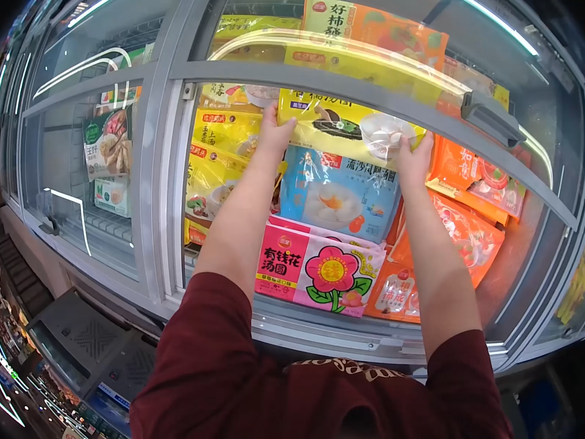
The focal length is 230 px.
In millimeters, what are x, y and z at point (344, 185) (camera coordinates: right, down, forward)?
(102, -68, 440)

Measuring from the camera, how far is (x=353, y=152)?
0.41 m

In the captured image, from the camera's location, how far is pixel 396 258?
0.42m

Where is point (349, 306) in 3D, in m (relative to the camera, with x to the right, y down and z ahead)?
(0.127, 0.190, 0.462)

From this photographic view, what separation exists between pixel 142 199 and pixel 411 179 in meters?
0.39

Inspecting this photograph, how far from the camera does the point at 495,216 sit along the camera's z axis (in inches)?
13.70

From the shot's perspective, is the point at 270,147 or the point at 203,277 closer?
the point at 203,277

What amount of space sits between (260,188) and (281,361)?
0.24 metres

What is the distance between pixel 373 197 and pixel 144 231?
40.5 cm

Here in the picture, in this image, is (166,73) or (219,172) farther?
(219,172)

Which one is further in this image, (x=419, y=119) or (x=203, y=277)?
(x=203, y=277)

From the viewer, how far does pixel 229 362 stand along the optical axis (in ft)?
0.56

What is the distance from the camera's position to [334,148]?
0.41 m

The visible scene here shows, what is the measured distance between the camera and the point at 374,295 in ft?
1.52

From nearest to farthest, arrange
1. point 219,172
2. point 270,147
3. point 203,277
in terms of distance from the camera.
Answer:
point 203,277 < point 270,147 < point 219,172

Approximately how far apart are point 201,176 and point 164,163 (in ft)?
0.76

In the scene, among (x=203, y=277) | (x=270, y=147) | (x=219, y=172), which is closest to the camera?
(x=203, y=277)

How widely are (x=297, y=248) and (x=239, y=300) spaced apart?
0.811ft

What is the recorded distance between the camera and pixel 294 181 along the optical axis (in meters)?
0.46

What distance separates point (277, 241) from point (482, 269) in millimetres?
476

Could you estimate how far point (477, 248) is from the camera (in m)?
0.37

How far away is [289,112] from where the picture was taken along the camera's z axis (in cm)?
37.9

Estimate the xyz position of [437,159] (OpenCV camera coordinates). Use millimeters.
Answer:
(259, -111, 335)
